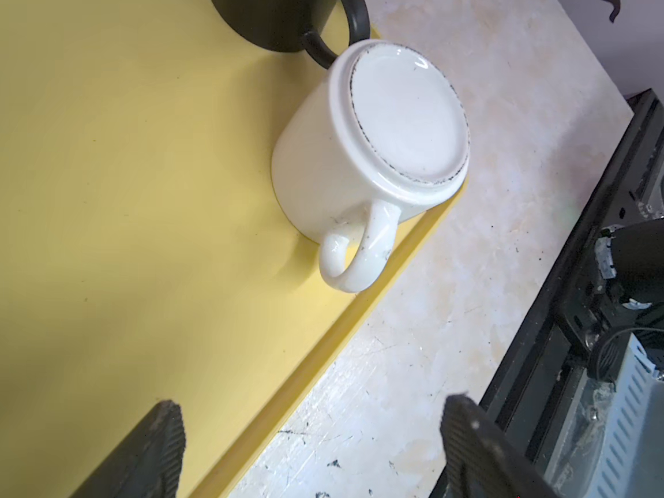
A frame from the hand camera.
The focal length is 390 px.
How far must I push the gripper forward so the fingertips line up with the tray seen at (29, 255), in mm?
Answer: roughly 80mm
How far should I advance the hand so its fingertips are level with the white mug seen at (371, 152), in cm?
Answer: roughly 9.3cm
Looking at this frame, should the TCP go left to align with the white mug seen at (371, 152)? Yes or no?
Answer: no
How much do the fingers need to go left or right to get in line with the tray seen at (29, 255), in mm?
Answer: 120mm to the left
